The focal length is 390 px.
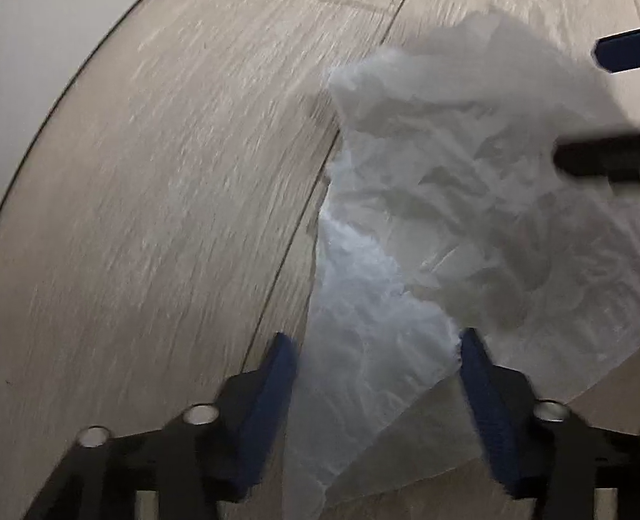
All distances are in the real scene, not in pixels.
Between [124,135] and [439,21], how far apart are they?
0.574 feet

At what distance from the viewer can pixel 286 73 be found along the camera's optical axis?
169 millimetres

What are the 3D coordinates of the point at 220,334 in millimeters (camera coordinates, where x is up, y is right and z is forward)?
(-27, -37, 139)

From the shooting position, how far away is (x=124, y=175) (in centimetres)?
16.2

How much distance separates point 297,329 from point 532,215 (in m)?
0.103

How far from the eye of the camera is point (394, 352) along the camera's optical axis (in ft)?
0.413

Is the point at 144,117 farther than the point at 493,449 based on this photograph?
Yes

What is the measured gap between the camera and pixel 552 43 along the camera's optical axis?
166mm

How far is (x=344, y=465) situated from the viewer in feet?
0.399

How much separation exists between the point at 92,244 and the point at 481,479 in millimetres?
186

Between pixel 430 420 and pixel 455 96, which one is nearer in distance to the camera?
pixel 430 420

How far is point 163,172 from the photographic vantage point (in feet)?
0.525

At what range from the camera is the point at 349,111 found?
158 mm

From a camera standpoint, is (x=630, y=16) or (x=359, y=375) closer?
(x=359, y=375)

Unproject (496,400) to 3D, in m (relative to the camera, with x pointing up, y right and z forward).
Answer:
(-0.033, 0.040, 0.079)

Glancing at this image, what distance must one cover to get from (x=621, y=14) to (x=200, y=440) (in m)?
0.339

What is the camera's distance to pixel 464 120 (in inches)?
6.06
